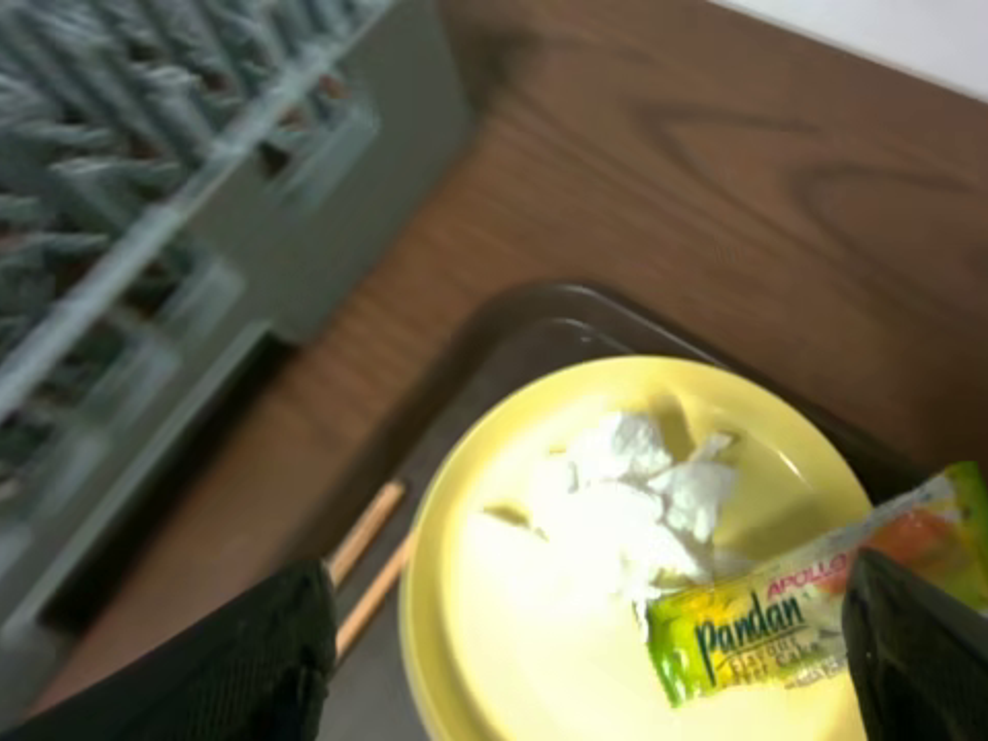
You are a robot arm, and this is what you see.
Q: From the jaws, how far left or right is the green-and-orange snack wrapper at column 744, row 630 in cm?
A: right by 6.2
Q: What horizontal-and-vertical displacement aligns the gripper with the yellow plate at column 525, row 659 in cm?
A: left by 2.1 and down by 14.1
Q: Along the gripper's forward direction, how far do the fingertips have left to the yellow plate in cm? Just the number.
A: 11.8
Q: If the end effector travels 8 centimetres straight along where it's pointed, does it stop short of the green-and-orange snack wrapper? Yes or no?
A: Yes
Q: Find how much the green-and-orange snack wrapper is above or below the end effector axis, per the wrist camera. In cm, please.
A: down by 12.1
